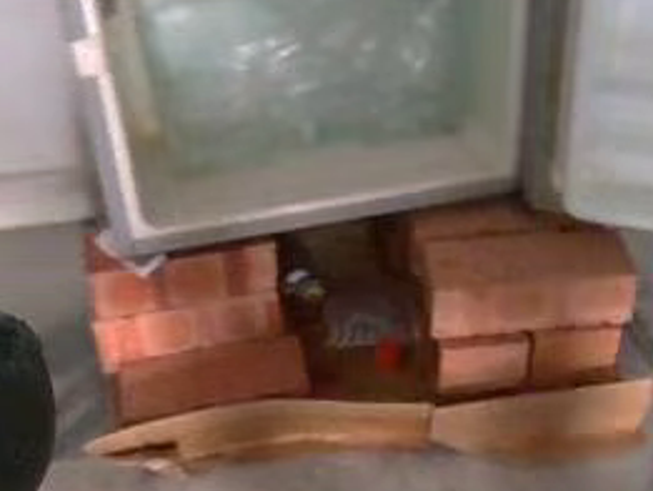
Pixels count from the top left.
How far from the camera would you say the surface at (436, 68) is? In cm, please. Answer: Maybe 110.8 cm.
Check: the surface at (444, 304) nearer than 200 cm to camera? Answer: yes
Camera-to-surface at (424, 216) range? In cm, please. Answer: 110.9 cm from the camera.
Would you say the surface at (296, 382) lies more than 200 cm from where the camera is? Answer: no
